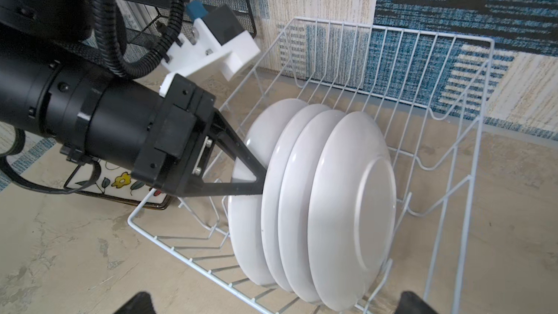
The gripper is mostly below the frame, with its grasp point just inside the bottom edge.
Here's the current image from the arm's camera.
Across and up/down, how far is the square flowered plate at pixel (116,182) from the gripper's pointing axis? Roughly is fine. 11in left, 5in down
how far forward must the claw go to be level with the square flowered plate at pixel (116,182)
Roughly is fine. 13in
